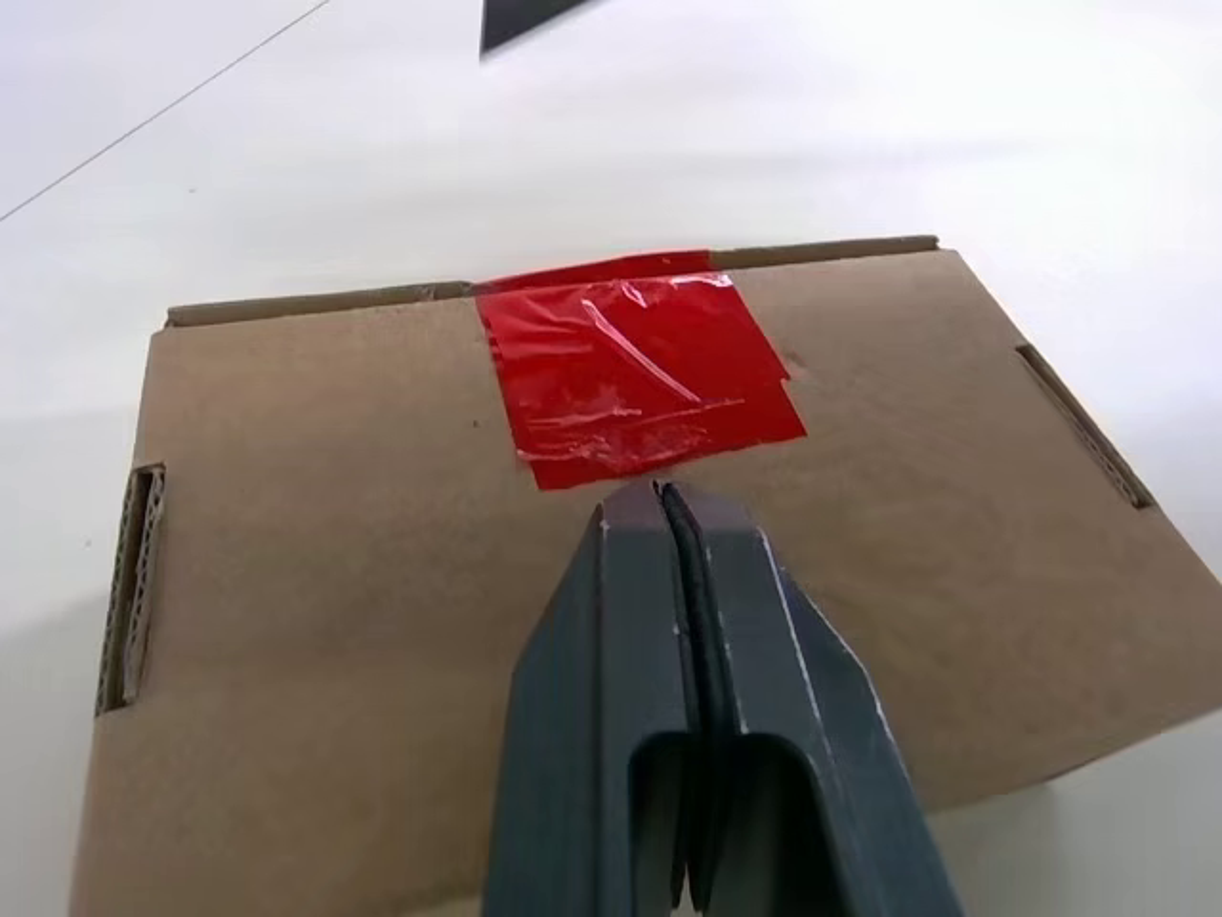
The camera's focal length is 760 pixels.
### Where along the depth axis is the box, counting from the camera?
10.0 cm

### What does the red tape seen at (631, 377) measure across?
4.6 cm

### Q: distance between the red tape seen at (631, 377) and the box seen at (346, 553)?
5.2 cm

